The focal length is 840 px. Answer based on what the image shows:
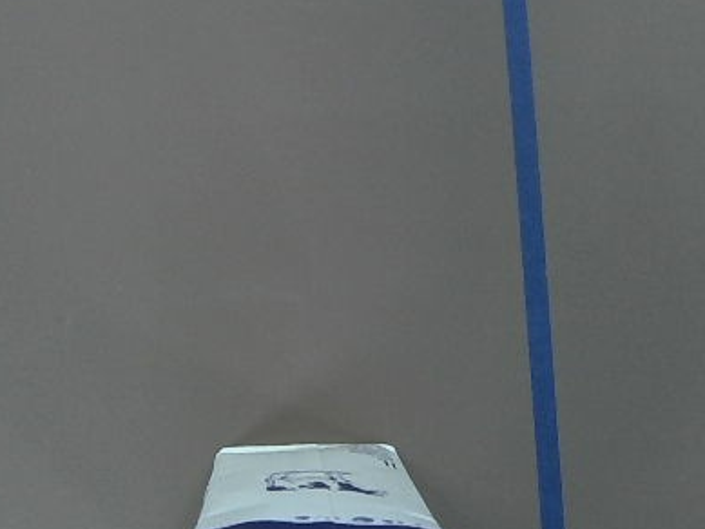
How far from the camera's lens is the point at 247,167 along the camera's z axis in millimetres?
347

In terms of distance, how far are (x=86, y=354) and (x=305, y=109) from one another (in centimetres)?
13.5

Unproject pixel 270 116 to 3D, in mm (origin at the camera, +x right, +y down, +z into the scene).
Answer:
(-34, -61, 347)

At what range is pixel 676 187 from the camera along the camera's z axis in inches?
14.31

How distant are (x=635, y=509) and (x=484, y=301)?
0.111 m

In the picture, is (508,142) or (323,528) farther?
(508,142)

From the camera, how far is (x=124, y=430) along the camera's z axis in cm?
34.2

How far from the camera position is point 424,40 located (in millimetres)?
353

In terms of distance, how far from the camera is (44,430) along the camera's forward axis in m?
0.339

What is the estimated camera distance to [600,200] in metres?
0.360

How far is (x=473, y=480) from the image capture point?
0.355 metres

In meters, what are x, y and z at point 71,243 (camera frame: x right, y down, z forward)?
(-0.114, -0.008, 0.340)

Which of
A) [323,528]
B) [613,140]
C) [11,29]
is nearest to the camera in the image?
[323,528]

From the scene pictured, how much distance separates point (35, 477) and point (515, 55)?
26.4 cm

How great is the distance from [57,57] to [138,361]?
12.8cm

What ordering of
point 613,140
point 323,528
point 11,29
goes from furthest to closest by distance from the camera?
1. point 613,140
2. point 11,29
3. point 323,528

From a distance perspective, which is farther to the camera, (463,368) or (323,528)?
(463,368)

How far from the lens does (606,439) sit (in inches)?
14.20

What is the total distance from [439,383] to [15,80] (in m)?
0.213

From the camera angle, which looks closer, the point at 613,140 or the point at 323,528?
the point at 323,528

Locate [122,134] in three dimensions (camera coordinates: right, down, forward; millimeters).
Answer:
(-94, -53, 342)

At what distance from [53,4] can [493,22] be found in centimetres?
18.0

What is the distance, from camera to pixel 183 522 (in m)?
0.344
